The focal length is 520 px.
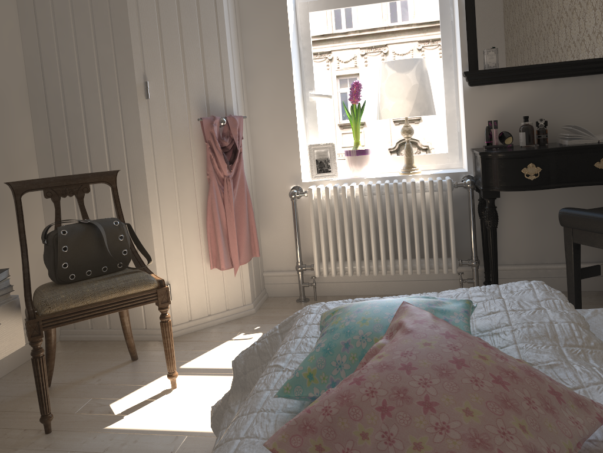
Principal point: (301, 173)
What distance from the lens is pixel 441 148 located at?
3.17m

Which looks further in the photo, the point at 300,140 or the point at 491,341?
the point at 300,140

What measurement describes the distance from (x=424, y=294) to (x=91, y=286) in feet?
4.16

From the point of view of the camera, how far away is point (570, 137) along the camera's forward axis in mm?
2535

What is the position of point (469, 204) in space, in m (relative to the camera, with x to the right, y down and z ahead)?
(0.91, 0.17, 2.83)

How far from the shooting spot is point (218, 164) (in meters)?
2.75

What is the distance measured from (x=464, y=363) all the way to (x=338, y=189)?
222cm

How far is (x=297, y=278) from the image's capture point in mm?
3162

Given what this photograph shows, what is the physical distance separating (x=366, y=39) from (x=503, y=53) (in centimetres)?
81

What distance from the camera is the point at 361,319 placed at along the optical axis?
1.01 m

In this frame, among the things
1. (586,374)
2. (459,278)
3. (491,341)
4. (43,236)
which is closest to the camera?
(586,374)

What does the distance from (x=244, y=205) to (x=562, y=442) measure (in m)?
2.30

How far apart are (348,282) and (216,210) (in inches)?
36.9

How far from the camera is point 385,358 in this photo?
78 centimetres

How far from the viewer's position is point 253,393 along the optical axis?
3.46 feet

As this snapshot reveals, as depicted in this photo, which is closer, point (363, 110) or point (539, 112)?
point (539, 112)

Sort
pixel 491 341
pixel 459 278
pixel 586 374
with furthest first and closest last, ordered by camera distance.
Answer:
pixel 459 278 → pixel 491 341 → pixel 586 374

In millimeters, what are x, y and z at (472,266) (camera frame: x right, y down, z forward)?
(939, 509, 2854)

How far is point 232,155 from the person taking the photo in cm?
281

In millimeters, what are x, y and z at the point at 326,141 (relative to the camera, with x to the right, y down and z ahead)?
(159, -209, 3308)

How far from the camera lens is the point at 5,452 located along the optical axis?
1775mm

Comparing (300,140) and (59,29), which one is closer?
(59,29)

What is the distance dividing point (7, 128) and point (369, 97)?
2.00 metres
